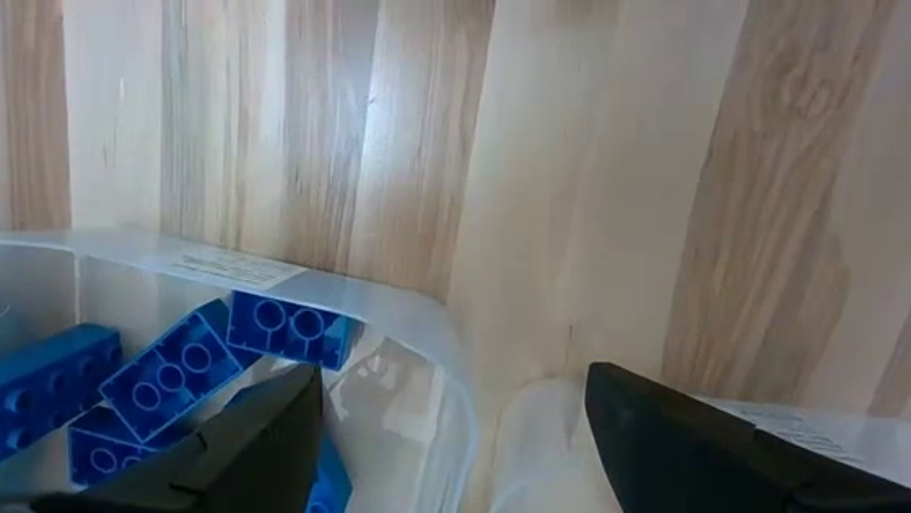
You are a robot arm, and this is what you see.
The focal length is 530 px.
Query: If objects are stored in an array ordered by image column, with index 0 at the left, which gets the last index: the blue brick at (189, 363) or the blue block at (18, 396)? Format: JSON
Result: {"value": "the blue brick"}
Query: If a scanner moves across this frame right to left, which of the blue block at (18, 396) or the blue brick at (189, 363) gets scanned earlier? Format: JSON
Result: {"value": "the blue brick"}
